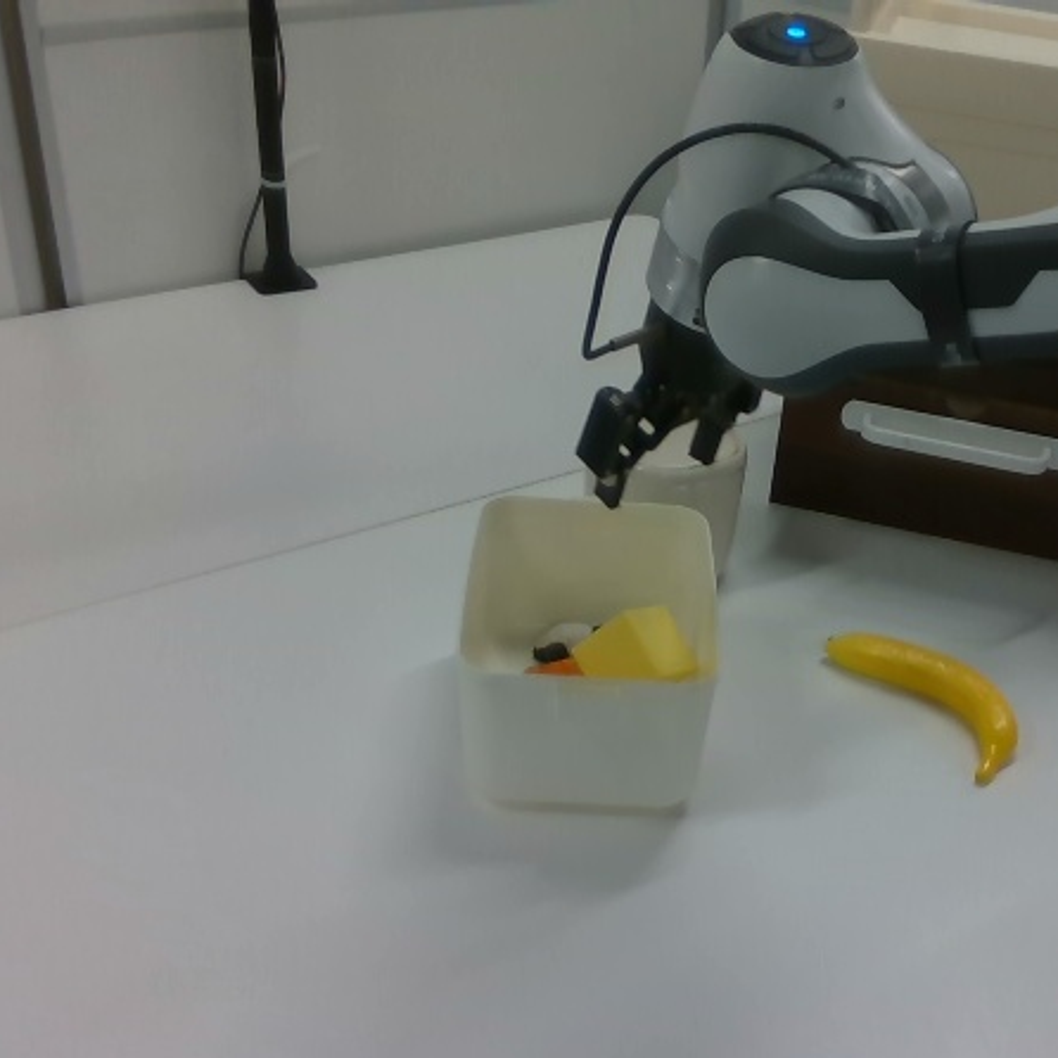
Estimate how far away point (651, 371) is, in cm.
92.7
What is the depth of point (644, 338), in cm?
92.7
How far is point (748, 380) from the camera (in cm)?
100.9
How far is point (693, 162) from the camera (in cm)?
81.3
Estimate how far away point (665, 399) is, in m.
0.943
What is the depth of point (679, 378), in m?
0.917
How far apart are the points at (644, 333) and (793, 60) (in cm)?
21.9
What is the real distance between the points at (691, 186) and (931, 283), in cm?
20.2
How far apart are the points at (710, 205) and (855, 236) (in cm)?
13.9
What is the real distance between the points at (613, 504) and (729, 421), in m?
0.103
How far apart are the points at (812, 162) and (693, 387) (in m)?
0.179
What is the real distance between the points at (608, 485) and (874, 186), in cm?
30.8
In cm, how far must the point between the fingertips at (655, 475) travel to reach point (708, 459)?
4.4
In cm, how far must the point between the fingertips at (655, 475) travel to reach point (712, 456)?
4.6
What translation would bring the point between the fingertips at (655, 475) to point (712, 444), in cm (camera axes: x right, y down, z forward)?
4.1, -2.3, 0.7
